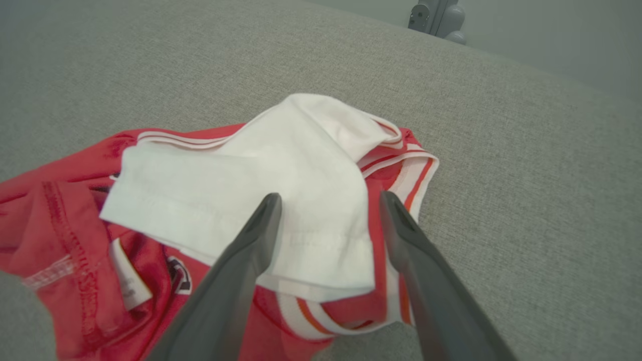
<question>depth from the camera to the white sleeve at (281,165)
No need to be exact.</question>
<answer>Depth: 11 centimeters.</answer>
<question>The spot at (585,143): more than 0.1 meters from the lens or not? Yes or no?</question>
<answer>Yes.</answer>
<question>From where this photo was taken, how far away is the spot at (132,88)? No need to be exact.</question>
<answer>Approximately 22 centimeters.</answer>
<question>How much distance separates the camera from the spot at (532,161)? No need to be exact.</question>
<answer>Approximately 16 centimeters.</answer>
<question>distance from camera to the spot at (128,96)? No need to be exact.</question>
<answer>22 centimeters, roughly.</answer>
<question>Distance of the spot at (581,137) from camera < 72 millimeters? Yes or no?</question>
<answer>No.</answer>
